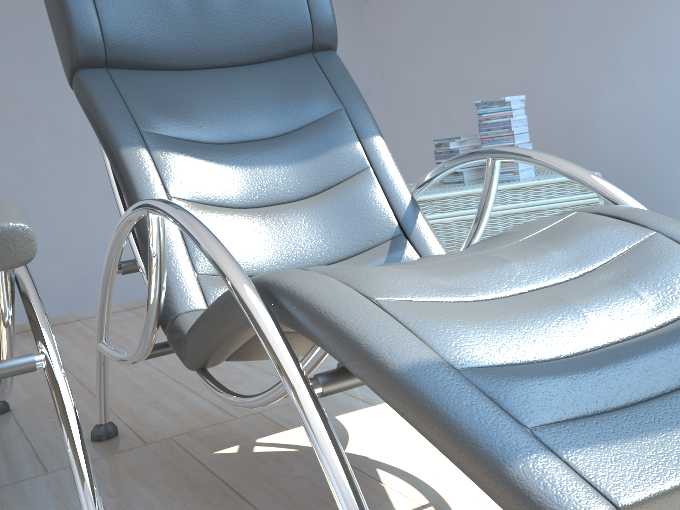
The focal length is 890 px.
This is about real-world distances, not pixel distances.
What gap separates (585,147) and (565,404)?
2.93m

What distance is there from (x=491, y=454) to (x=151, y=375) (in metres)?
2.42

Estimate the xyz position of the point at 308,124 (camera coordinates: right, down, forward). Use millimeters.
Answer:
(-80, -336, 2285)

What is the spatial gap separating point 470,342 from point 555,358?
0.12 meters

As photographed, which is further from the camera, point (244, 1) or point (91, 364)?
point (91, 364)

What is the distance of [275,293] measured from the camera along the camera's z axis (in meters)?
1.26

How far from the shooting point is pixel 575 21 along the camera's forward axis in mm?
3661

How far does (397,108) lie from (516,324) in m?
4.04

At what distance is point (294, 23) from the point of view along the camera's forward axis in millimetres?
2406

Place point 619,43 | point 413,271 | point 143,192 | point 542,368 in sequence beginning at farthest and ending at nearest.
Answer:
point 619,43, point 143,192, point 413,271, point 542,368

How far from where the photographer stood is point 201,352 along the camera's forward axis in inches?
64.9

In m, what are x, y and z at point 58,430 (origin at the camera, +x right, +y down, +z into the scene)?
(-0.82, 0.51, 2.67)

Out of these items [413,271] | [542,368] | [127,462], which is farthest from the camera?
[127,462]

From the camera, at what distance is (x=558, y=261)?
1367mm

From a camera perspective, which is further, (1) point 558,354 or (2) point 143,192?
(2) point 143,192

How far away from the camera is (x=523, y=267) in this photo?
134 cm

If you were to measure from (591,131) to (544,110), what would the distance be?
31 cm

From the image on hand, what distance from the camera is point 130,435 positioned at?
251 cm

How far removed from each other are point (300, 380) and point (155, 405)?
5.71 feet

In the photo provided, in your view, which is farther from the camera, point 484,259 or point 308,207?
point 308,207

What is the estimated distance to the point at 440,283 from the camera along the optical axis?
1.28m

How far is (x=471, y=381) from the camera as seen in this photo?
1024mm

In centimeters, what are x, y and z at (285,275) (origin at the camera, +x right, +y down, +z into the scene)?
(-8, 3, 128)
